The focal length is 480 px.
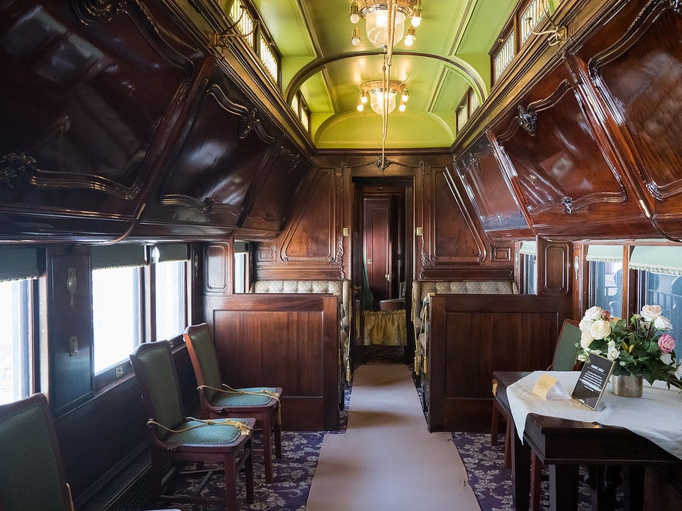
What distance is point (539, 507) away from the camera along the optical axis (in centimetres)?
248

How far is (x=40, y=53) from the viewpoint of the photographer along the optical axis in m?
1.27

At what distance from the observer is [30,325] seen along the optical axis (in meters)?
2.20

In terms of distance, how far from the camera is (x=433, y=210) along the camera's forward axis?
5295mm

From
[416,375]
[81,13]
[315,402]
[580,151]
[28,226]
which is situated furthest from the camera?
[416,375]

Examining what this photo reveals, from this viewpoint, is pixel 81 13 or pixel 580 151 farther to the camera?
pixel 580 151

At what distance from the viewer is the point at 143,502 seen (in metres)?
2.78

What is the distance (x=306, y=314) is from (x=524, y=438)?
2.06m

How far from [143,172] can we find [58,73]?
72 centimetres

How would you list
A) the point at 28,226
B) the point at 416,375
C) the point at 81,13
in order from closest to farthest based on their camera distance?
the point at 81,13
the point at 28,226
the point at 416,375

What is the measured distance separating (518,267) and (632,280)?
221cm

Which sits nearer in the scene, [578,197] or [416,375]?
[578,197]

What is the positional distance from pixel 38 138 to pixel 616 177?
2182 mm

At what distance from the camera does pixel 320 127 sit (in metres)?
5.45

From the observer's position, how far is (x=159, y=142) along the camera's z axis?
202 centimetres

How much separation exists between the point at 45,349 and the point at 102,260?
573mm

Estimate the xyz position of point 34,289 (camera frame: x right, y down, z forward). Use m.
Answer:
(-1.38, 0.16, 2.20)

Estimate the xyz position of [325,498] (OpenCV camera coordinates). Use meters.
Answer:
(-0.09, 1.44, 2.85)

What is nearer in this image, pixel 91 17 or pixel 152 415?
pixel 91 17

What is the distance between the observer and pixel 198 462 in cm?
321

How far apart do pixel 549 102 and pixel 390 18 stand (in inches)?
35.0

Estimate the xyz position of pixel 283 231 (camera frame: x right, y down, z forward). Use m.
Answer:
(-0.64, -0.27, 5.38)

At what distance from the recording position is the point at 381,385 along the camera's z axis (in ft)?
17.2
